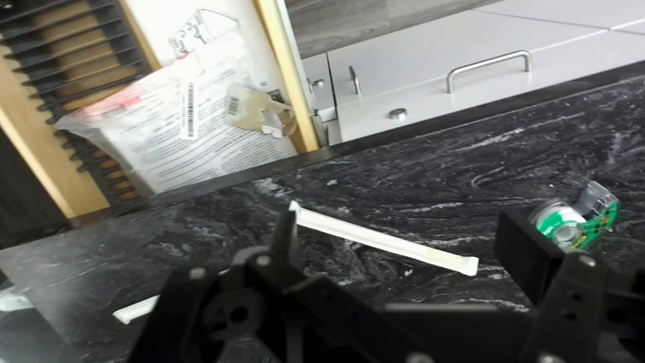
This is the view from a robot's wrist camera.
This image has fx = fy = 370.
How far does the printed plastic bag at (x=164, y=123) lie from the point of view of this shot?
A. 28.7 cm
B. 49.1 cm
B
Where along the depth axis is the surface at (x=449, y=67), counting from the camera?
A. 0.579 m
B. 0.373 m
A
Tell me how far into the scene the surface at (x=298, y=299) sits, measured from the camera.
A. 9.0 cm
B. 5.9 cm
A
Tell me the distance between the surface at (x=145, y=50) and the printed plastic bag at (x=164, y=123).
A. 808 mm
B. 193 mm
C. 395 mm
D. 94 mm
D
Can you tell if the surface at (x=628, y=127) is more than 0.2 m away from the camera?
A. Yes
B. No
A
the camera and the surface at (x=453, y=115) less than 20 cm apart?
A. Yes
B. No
B
